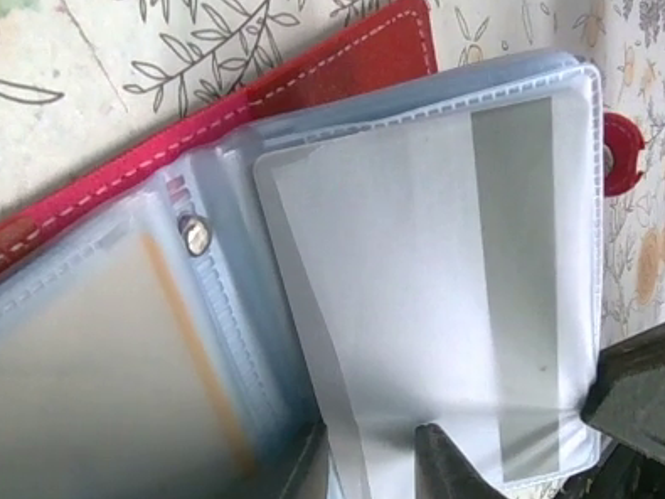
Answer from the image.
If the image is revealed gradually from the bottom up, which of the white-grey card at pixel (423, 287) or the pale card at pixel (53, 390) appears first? The pale card.
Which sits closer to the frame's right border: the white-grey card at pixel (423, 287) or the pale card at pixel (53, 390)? The white-grey card.
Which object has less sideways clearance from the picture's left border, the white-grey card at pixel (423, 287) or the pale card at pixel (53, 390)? The pale card.
